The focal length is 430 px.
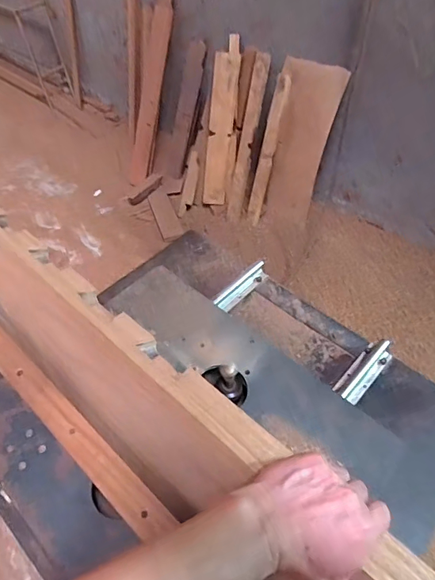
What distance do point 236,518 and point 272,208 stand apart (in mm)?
1690

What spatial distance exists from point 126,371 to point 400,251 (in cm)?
157.8

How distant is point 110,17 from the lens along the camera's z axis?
83.02 inches

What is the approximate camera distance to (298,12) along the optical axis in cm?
152.5

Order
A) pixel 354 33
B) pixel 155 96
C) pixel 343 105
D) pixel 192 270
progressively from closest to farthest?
pixel 192 270, pixel 354 33, pixel 343 105, pixel 155 96

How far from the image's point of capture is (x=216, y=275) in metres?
0.84

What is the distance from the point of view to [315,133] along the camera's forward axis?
1656 mm

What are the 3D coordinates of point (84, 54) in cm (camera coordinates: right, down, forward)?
(-72.8, -129.1, 236.3)

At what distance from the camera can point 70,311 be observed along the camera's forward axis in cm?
52.8

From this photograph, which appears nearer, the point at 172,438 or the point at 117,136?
the point at 172,438

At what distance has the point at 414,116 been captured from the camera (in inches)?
58.19

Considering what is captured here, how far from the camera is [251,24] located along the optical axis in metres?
1.67

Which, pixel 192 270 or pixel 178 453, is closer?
pixel 178 453

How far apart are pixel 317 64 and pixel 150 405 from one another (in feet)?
4.92

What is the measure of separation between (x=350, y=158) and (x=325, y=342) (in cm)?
117.5

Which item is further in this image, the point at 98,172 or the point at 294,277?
the point at 98,172

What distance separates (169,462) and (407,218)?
62.72 inches

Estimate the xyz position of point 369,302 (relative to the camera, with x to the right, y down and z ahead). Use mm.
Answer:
(583, 48, 1654)

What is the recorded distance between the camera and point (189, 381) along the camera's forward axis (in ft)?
1.54

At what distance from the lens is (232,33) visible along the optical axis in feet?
5.63

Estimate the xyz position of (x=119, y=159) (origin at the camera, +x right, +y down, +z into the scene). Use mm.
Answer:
(-515, -687, 2259)

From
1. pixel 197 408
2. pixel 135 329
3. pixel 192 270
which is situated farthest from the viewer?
pixel 192 270

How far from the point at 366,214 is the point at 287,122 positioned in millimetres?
519
